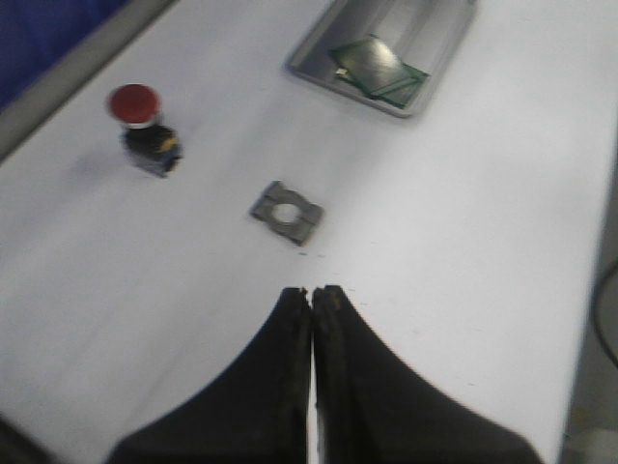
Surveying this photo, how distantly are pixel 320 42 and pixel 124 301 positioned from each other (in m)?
0.340

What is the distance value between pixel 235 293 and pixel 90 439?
0.132m

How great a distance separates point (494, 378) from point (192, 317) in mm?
223

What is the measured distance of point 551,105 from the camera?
19.31 inches

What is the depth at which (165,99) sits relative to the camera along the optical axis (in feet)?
1.546

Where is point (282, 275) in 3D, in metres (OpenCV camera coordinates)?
(-0.022, 0.051, 0.376)

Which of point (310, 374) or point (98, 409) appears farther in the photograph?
point (98, 409)

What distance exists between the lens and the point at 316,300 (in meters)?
0.114

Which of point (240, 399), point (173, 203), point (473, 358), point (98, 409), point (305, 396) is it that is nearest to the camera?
point (240, 399)

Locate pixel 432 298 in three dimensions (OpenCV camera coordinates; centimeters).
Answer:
(9.5, 6.8, 37.0)

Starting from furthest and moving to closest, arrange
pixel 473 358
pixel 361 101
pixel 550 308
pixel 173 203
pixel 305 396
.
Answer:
1. pixel 361 101
2. pixel 173 203
3. pixel 550 308
4. pixel 473 358
5. pixel 305 396

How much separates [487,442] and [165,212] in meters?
0.375

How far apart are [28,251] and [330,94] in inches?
12.08

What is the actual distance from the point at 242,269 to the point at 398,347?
0.436 feet

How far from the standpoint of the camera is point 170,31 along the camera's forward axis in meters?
0.525

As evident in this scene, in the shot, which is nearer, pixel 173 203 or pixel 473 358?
pixel 473 358

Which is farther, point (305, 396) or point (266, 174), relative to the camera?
point (266, 174)

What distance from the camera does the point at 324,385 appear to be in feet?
0.308

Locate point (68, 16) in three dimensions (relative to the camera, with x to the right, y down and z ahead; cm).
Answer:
(-21.8, -17.5, 43.1)

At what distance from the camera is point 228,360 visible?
33.9 cm

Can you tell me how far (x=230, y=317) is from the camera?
0.355 m

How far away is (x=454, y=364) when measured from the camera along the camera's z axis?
0.343 m

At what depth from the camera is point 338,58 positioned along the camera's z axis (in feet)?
1.681
